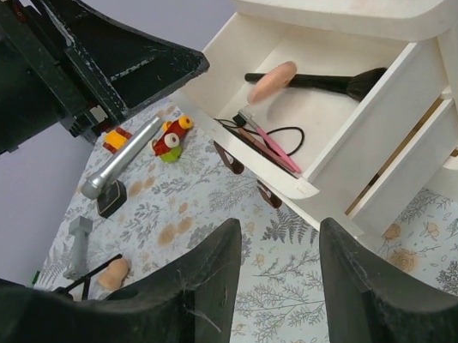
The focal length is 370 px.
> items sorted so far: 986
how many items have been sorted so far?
986 items have been sorted so far.
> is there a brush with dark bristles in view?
yes, there is one
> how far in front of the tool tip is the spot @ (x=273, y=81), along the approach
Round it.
The axial distance from the jaws to the spot @ (x=273, y=81) is 24 centimetres.
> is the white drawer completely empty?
no, there are things in it
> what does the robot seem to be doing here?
it seems to be putting small items into an open white drawer or taking them out.
